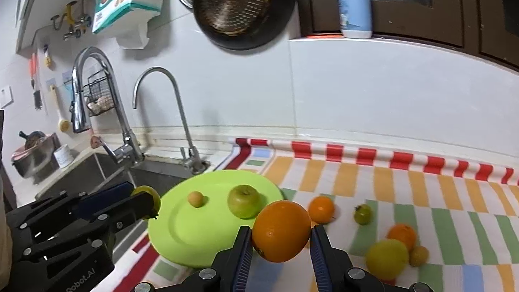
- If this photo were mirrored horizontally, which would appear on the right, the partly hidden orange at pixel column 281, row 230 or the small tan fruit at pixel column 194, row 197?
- The small tan fruit
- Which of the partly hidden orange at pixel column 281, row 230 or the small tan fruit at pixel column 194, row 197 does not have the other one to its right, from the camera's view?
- The partly hidden orange
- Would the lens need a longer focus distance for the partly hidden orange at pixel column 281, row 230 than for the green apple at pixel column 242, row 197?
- No
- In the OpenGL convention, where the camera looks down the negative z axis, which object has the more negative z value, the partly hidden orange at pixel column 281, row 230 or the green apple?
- The green apple
